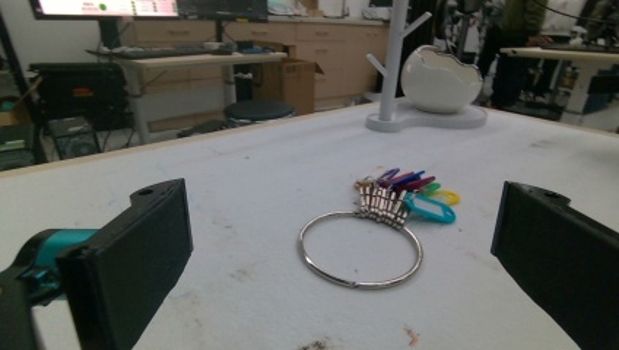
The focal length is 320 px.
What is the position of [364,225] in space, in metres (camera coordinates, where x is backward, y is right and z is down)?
(-0.260, 0.045, 0.041)

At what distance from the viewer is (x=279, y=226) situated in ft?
0.836

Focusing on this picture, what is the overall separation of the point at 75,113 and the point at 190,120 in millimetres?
796

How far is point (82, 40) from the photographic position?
7.649 ft

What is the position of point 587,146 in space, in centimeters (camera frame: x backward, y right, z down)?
(-46.1, 40.8, -4.2)

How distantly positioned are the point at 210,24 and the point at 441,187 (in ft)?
6.976

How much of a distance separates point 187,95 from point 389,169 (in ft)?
6.060

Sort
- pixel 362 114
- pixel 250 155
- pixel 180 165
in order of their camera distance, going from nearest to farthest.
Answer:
pixel 180 165, pixel 250 155, pixel 362 114

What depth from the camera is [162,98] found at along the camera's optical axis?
1.855 metres

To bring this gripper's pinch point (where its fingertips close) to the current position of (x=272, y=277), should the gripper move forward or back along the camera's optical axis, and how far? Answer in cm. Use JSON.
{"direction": "forward", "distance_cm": 9.0}

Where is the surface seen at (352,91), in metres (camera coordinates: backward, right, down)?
(-3.204, 0.433, -0.850)

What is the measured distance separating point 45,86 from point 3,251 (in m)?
2.385

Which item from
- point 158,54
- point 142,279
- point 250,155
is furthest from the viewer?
point 158,54

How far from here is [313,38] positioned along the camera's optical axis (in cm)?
268.6

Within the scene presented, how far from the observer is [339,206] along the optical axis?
286 millimetres

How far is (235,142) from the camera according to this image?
0.429m

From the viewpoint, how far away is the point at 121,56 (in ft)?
4.317

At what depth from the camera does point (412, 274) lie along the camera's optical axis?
209mm

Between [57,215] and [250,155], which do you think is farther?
[250,155]

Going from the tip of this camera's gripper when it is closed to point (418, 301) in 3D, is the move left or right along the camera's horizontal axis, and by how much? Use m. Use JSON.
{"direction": "right", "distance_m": 0.055}

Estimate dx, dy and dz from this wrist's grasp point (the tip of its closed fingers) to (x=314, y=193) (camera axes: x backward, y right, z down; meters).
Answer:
(-0.193, -0.005, 0.010)

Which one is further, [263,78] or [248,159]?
[263,78]

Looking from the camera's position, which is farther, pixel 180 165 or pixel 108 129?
pixel 108 129

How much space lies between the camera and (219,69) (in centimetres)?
200.1

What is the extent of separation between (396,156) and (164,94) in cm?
179.8

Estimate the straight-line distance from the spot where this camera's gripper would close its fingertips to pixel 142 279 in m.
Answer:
0.067

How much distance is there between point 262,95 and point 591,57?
194.6cm
